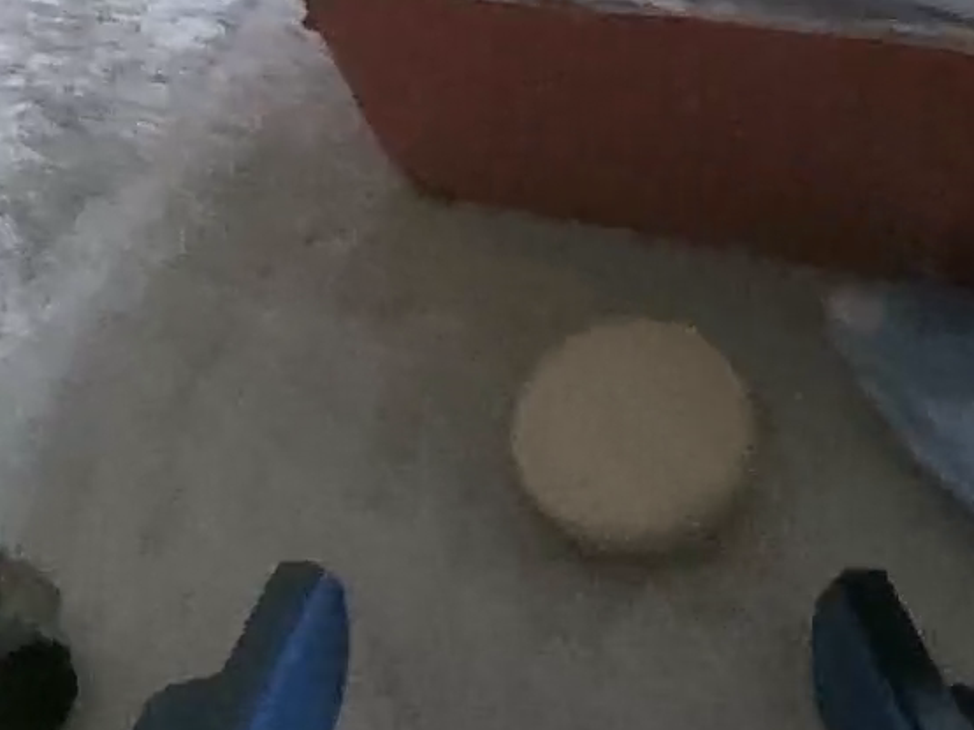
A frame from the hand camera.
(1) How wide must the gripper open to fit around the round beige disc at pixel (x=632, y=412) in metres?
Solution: 0.033 m
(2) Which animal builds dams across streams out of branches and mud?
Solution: The beaver
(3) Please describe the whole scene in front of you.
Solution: A round, beige, disc-like object rests on a dull grey-brown surface, with two blue and black gripper fingers reaching in from the bottom edge. A large reddish-brown object with a straight lower edge fills the top right, and a bluish-grey shape shows at the right edge. The upper left is a pale, mottled area, and the image is dim and blurry.
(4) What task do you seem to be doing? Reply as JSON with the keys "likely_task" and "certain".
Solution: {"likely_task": "reaching for the round beige object, perhaps to pick it up", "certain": false}
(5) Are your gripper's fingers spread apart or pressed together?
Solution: Spread apart
